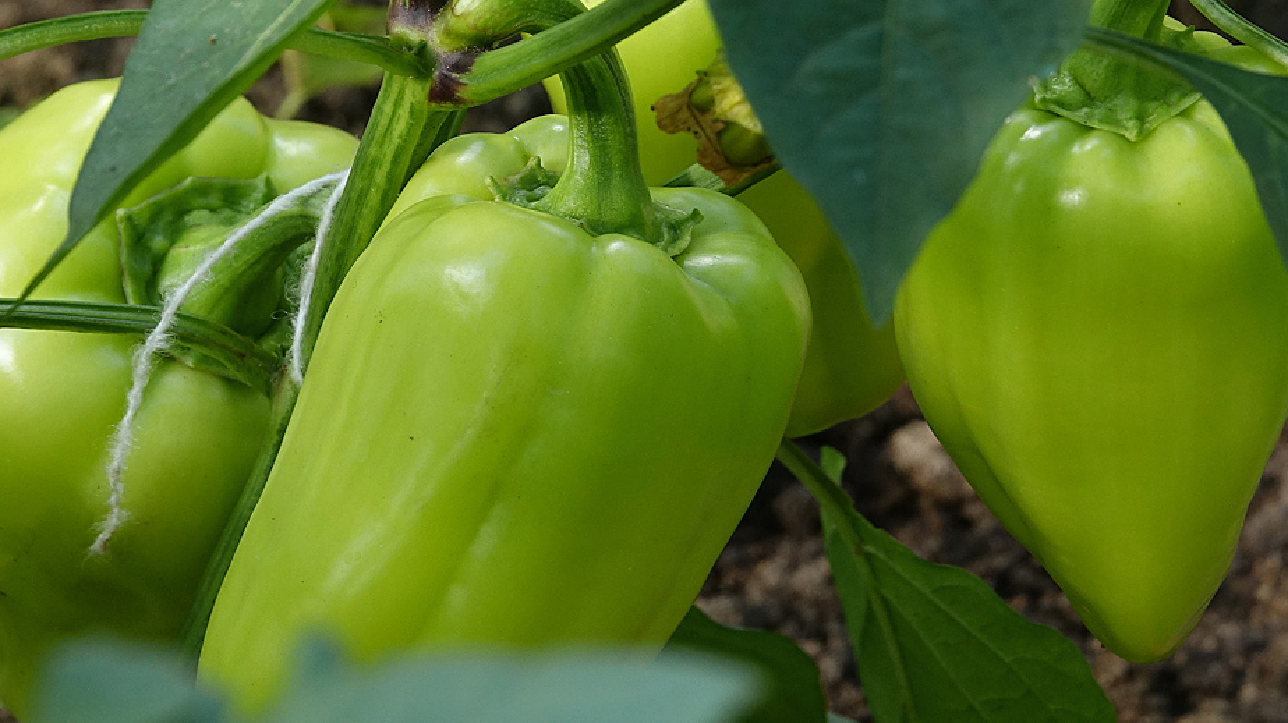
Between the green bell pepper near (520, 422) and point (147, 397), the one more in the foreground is the green bell pepper near (520, 422).
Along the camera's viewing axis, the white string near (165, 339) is 39 cm out.
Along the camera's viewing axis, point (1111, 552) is 37 cm out.
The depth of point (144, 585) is 41 cm.
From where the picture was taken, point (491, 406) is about 33 cm away.
